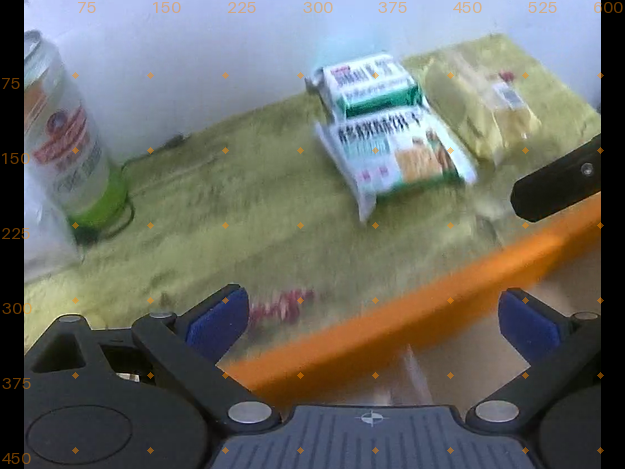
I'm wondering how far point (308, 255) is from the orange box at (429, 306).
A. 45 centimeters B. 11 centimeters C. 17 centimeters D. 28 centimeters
B. 11 centimeters
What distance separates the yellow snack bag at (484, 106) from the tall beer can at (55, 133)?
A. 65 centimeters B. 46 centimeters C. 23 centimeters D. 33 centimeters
D. 33 centimeters
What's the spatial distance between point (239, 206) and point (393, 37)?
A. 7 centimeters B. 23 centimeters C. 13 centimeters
B. 23 centimeters
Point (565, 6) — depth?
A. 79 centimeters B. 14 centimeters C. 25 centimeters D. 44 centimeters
D. 44 centimeters
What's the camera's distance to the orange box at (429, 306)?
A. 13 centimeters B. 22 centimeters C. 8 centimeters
B. 22 centimeters
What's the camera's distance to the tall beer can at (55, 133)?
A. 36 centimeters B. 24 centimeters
B. 24 centimeters
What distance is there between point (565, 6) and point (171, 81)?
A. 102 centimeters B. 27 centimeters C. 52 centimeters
C. 52 centimeters
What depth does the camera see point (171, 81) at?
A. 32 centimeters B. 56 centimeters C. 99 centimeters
A. 32 centimeters
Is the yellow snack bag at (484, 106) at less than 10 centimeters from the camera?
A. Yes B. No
B. No
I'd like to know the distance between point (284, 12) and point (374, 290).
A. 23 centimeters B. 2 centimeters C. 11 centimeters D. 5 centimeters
A. 23 centimeters
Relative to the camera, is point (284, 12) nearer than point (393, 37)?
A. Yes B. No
A. Yes
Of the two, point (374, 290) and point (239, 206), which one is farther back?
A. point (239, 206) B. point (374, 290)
A. point (239, 206)
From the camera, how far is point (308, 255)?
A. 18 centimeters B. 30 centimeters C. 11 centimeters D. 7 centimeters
B. 30 centimeters
